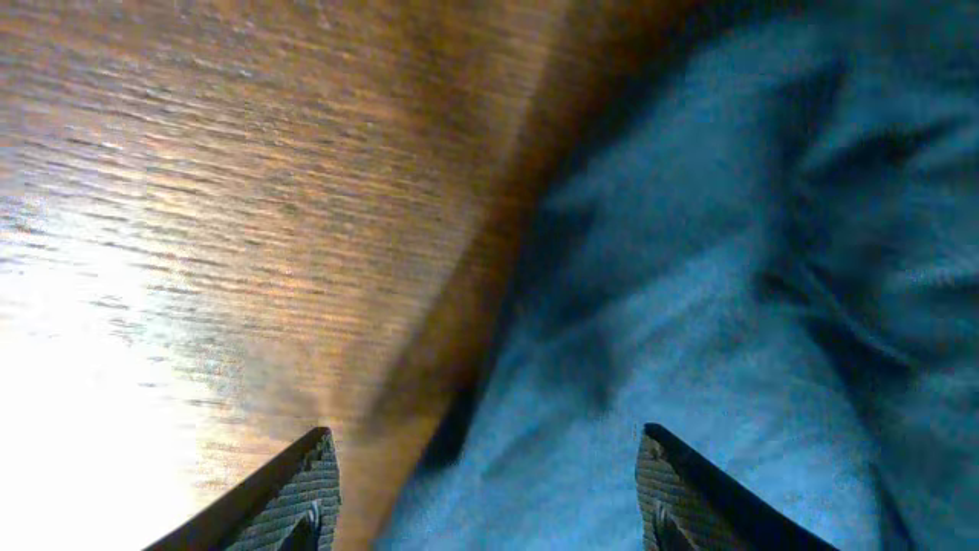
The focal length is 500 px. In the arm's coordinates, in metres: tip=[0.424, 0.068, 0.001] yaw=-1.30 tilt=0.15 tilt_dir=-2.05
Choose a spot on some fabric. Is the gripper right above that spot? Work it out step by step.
Fabric: at (742, 305)
Spot straight below the gripper: (483, 423)
Gap right in the picture ≈ 0.050 m
Gap up in the picture ≈ 0.024 m
Picture right, in the arm's axes = (cos(yaw), sin(yaw)) = (cos(-1.30), sin(-1.30)) = (0.267, -0.964)
Picture up, in the arm's axes = (-sin(yaw), cos(yaw)) = (0.964, 0.267)
Move = gap right * picture right + gap up * picture up = 0.050 * (0.267, -0.964) + 0.024 * (0.964, 0.267) = (0.036, -0.042) m
New position = tip + move = (0.424, 0.068) + (0.036, -0.042) = (0.460, 0.026) m
Distance to move = sqrt(0.036^2 + (-0.042)^2) = 0.055 m
Lined up (within 0.02 m)? 0.055 >= 0.02, so no
